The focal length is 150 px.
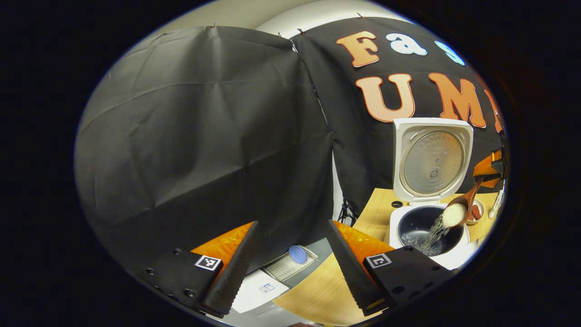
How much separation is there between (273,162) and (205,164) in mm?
307

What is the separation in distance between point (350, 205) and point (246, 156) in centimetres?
92.7

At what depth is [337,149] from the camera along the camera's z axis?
98.6 cm

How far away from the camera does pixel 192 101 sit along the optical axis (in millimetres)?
396

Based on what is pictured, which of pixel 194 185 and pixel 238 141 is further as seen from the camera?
pixel 238 141

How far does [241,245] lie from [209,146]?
1.487 feet

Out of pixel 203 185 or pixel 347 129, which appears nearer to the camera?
pixel 203 185

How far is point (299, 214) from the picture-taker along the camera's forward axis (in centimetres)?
86.5

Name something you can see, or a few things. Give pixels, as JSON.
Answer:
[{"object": "dark inner pot", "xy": [415, 227]}, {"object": "brown wooden spoon", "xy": [460, 209]}, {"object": "white rice cooker", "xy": [431, 218]}, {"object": "light wooden desk", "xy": [317, 290]}]

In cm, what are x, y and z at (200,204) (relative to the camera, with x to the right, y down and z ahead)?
(-31.4, 15.6, 42.4)

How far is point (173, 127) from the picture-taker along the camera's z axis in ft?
1.167

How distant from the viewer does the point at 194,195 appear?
1.335 feet

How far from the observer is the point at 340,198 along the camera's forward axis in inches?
44.41

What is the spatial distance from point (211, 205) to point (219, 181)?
105mm

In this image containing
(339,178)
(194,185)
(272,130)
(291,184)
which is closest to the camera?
(194,185)

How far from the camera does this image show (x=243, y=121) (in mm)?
533

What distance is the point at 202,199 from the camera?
0.430 m

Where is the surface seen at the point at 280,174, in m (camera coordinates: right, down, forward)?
(-0.044, 0.051, 0.698)
